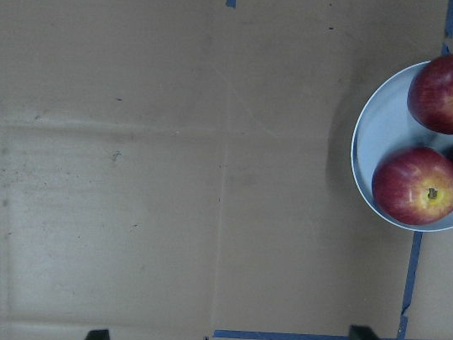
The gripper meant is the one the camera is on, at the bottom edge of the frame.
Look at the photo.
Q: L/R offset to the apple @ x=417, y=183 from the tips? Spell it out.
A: Right one hundred ninety-six millimetres
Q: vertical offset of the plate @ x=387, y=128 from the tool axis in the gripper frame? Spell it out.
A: Up one hundred five millimetres
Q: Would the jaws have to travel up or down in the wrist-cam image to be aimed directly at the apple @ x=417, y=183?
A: Up
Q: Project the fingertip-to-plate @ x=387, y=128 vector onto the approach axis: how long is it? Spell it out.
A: Two hundred seventy-nine millimetres
